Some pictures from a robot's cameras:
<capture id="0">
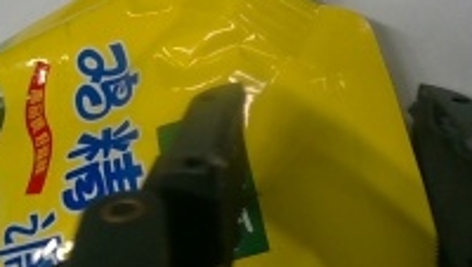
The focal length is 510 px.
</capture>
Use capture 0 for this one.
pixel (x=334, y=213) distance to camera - 9 centimetres.
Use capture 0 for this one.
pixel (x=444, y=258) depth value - 8 centimetres.
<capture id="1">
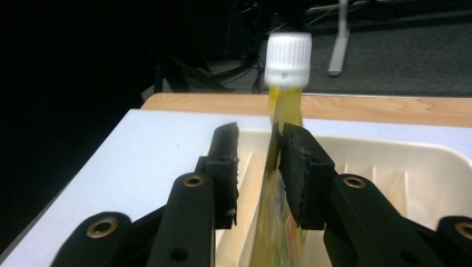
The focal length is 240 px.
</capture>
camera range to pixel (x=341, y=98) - 42 centimetres.
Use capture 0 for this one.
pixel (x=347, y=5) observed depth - 13 centimetres.
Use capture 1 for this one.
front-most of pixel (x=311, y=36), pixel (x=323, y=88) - Pixel (x=323, y=88).
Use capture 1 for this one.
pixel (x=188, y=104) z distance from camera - 52 centimetres.
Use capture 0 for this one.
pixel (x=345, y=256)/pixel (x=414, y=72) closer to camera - Pixel (x=345, y=256).
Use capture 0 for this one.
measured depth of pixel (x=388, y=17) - 12 centimetres.
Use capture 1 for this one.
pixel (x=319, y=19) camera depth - 180 centimetres.
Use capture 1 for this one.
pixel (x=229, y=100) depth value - 50 centimetres.
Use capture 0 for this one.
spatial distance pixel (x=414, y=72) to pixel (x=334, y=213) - 5 centimetres.
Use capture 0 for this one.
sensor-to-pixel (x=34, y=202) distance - 12 centimetres.
